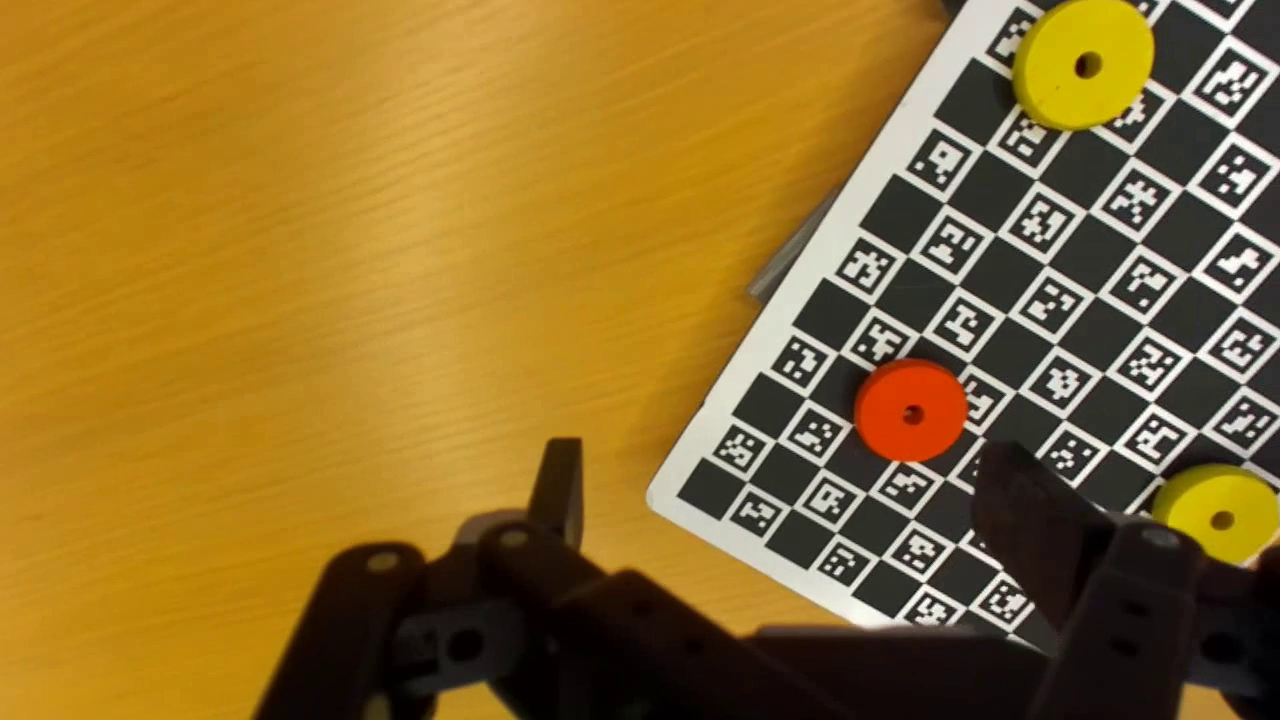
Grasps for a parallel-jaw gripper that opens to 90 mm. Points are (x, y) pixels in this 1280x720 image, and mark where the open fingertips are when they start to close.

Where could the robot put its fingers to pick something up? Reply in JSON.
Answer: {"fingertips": [[832, 445], [986, 362]]}

